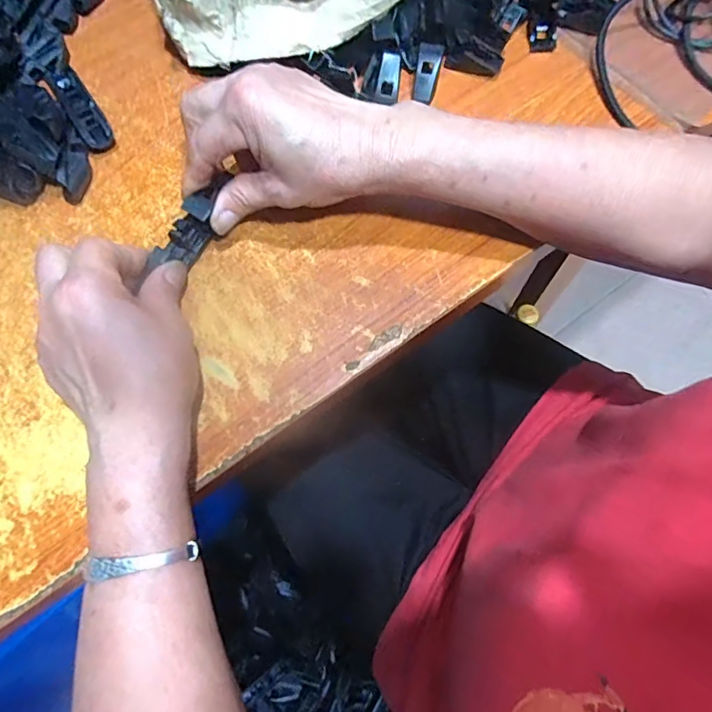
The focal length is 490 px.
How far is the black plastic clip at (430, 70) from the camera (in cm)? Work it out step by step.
Edges: (432, 44), (423, 103)
Real size ≈ 4.5 cm
Size in the image = sqrt((432 - 423)^2 + (103 - 44)^2) = 60 px
Depth = focal length * real size / size in the image = 490 * 4.5 / 60 = 36.8 cm
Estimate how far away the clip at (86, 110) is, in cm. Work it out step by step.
Edges: (56, 72), (108, 150)
Real size ≈ 6.9 cm
Size in the image = sqrt((108 - 56)^2 + (150 - 72)^2) = 94 px
Depth = focal length * real size / size in the image = 490 * 6.9 / 94 = 36.0 cm
